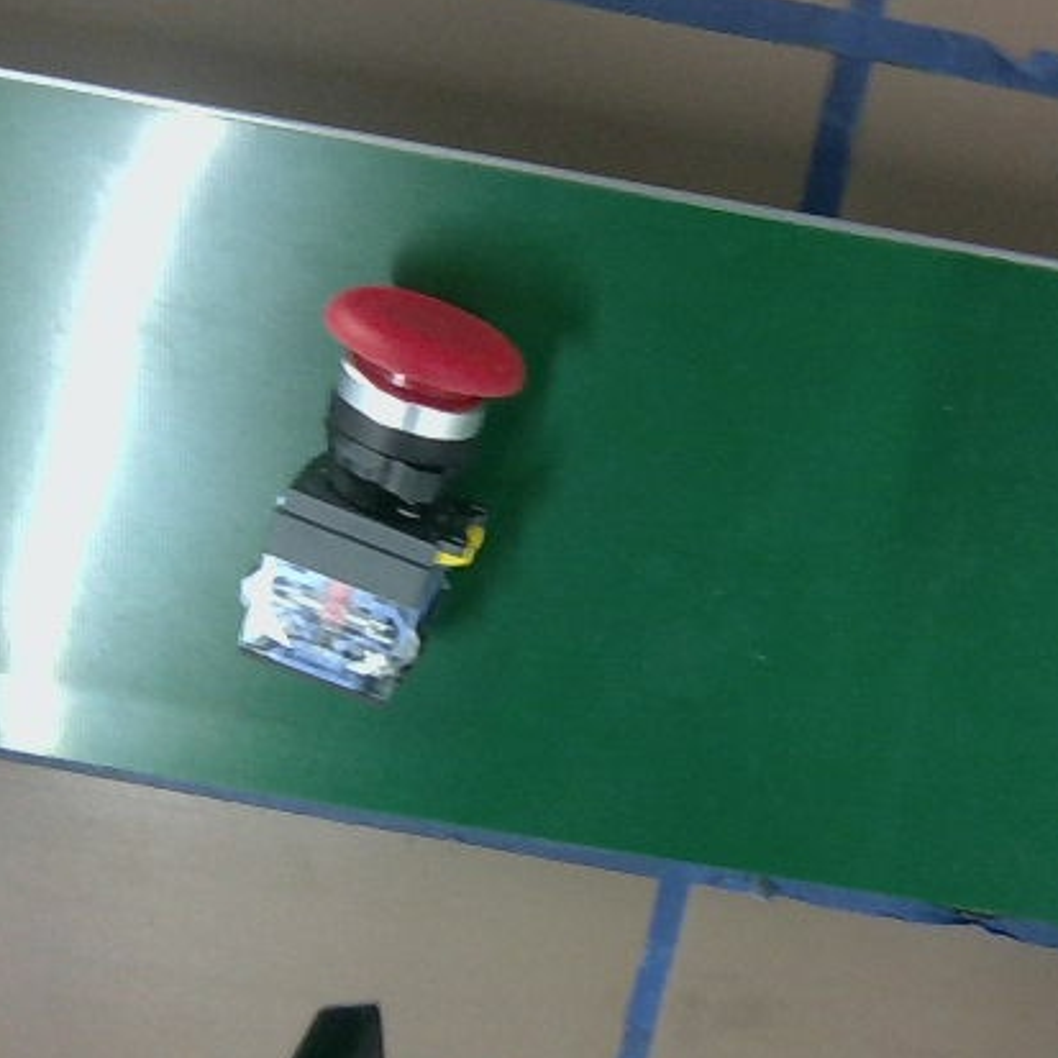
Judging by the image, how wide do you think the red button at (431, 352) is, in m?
about 0.022m
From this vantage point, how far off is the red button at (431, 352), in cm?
about 22.6cm
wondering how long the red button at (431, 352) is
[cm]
about 3.8cm
